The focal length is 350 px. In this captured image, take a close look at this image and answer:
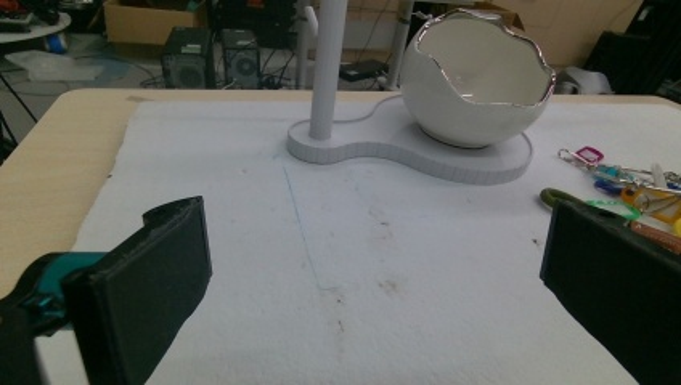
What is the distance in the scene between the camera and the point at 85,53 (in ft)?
7.01

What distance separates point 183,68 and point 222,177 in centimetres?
128.0

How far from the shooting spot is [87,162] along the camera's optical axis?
0.30 metres

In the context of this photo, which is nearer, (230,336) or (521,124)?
(230,336)

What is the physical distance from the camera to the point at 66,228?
239mm

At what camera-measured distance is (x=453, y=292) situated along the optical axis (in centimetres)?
21.2

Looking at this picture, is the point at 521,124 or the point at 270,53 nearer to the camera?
the point at 521,124

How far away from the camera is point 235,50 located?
1.52 meters

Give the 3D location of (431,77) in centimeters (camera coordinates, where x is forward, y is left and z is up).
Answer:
(28.8, -7.5, 9.5)

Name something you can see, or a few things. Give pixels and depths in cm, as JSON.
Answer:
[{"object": "white stand", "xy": [418, 151], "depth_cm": 31.5}, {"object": "cracked-egg-shaped bowl", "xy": [473, 79], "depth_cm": 37.1}, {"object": "key tags", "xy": [623, 182], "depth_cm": 32.7}]

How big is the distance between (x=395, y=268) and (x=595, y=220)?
0.501 feet

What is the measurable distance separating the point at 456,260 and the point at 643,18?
3.86 metres

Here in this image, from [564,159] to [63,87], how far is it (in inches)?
87.80

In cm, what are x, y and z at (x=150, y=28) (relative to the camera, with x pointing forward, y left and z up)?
(202.3, 111.4, 96.2)

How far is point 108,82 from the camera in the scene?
1.87 meters

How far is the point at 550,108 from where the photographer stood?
1.609 feet

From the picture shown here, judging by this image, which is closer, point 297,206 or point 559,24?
point 297,206

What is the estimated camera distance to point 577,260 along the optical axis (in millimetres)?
82
